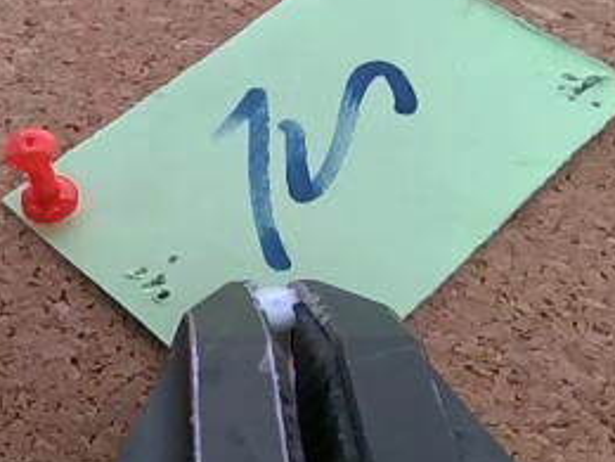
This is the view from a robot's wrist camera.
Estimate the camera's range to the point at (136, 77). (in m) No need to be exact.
0.14
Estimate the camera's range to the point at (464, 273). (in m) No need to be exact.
0.13
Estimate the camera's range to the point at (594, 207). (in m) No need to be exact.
0.13
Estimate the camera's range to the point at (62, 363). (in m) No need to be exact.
0.11
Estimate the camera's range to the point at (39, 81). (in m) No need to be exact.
0.14
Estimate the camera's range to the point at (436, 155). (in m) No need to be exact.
0.14
